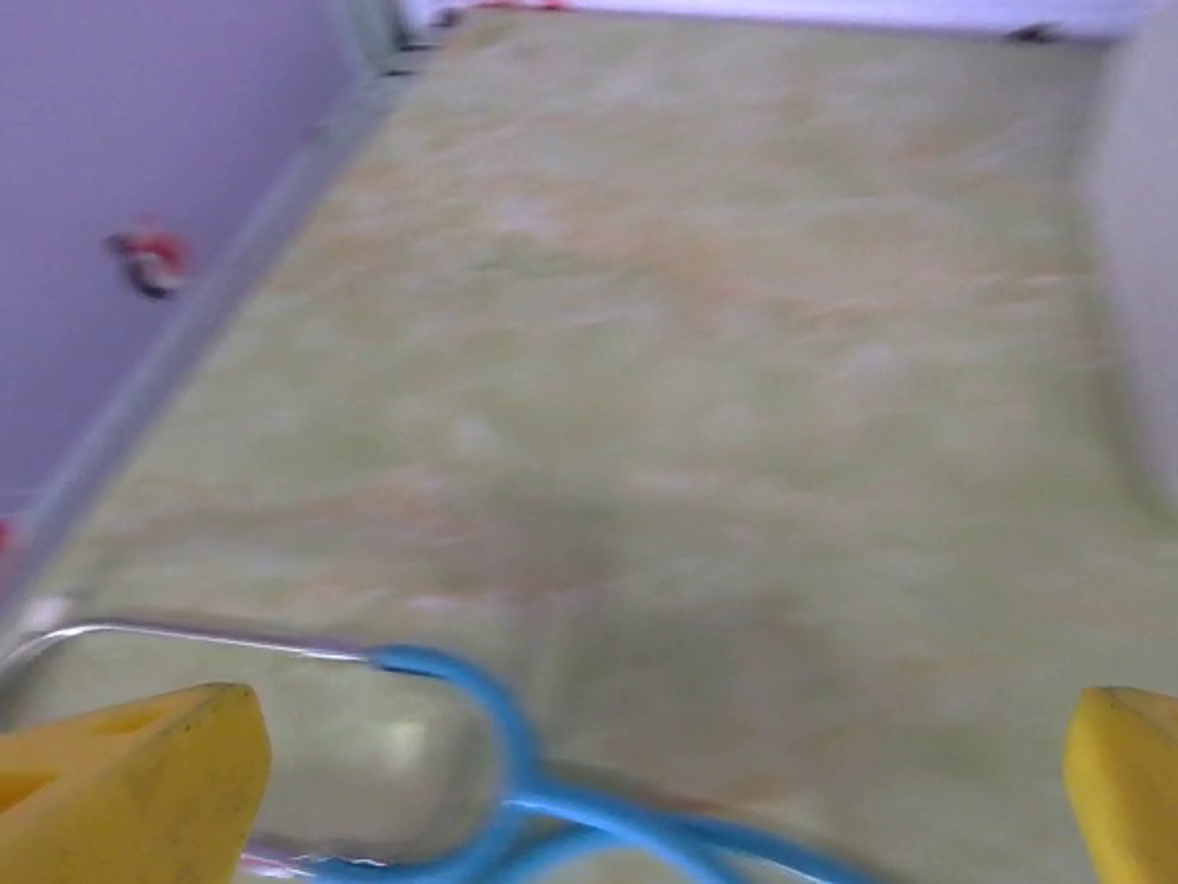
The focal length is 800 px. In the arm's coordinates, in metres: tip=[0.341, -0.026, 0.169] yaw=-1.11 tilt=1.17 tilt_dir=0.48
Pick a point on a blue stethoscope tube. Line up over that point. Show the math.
Blue stethoscope tube: pixel (529, 784)
Spot straight below the gripper: (686, 874)
Gap right in the image ≈ -0.043 m
Gap up in the image ≈ 0.023 m
Image right, in the arm's axes = (cos(yaw), sin(yaw)) = (cos(-1.11), sin(-1.11)) = (0.445, -0.896)
Image up, in the arm's axes = (-sin(yaw), cos(yaw)) = (0.896, 0.445)
Move = gap right × image right + gap up × image up = -0.043 × (0.445, -0.896) + 0.023 × (0.896, 0.445) = (0.001, 0.049) m
Goal = tip + move = (0.341, -0.026) + (0.001, 0.049) = (0.342, 0.023) m
Distance to move = √(0.001² + 0.049²) = 0.049 m
Lined up already (within 0.02 m)? 0.049 ≥ 0.02, so no
